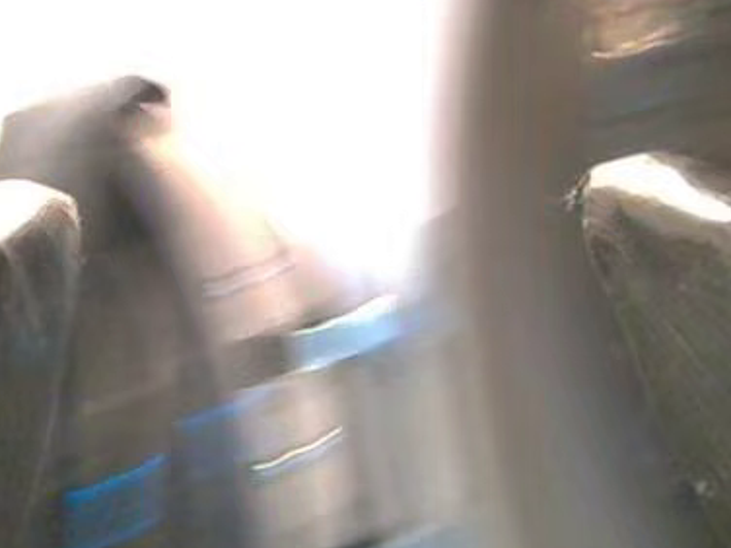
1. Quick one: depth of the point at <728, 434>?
Roughly 7.7 cm.
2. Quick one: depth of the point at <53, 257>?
Roughly 8.0 cm.
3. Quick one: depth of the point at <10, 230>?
Roughly 7.1 cm.
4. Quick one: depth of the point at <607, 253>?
Roughly 9.5 cm.
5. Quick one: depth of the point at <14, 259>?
Roughly 6.9 cm.
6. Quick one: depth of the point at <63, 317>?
Roughly 8.5 cm.
